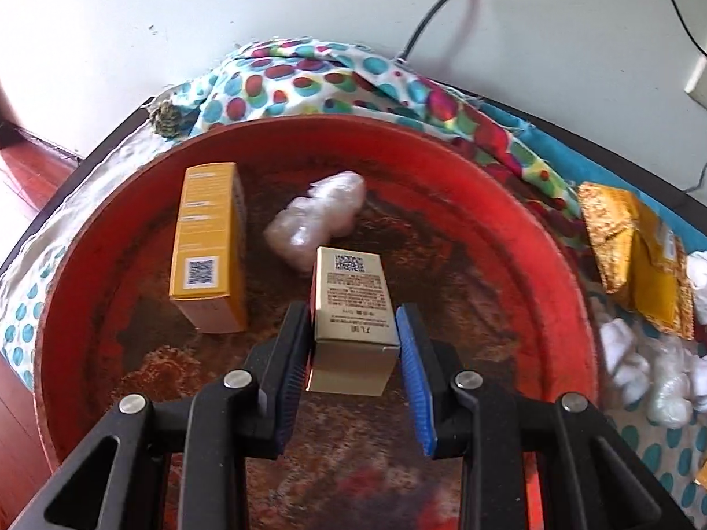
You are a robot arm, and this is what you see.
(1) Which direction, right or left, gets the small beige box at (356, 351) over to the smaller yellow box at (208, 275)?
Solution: Left
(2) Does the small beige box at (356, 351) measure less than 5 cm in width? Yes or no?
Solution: Yes
